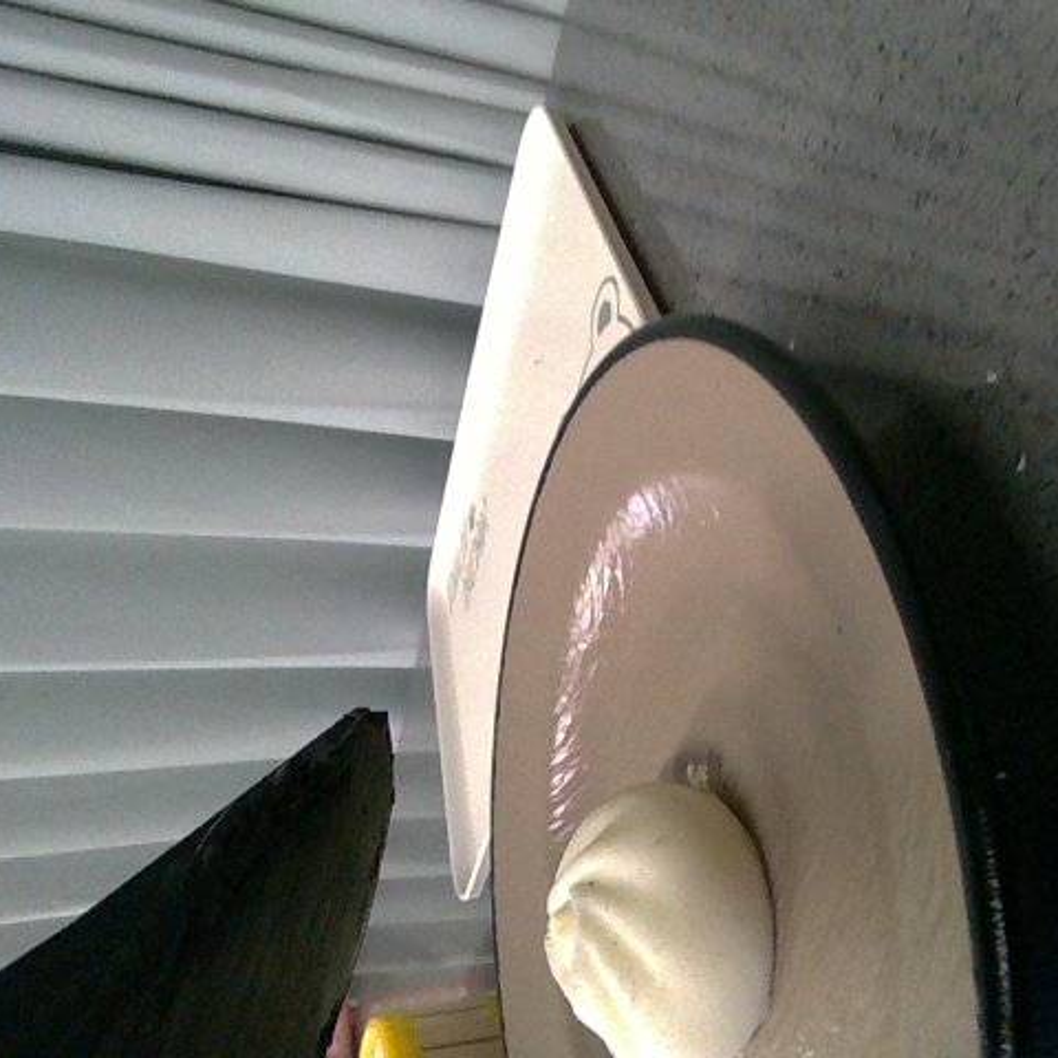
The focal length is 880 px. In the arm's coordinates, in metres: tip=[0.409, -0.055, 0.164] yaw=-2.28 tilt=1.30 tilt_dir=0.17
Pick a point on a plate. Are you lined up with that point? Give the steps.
Plate: at (713, 622)
Spot straight below the gripper: (902, 733)
Gap right in the picture ~ -0.096 m
Gap up in the picture ~ 0.018 m
Picture right, in the arm's axes = (cos(yaw), sin(yaw)) = (cos(-2.28), sin(-2.28)) = (-0.651, -0.759)
Picture up, in the arm's axes = (-sin(yaw), cos(yaw)) = (0.759, -0.651)
Move = gap right * picture right + gap up * picture up = -0.096 * (-0.651, -0.759) + 0.018 * (0.759, -0.651) = (0.076, 0.061) m
New position = tip + move = (0.409, -0.055) + (0.076, 0.061) = (0.485, 0.006) m
Distance to move = sqrt(0.076**2 + 0.061**2) = 0.097 m
Lined up (within 0.02 m)? 0.097 >= 0.02, so no
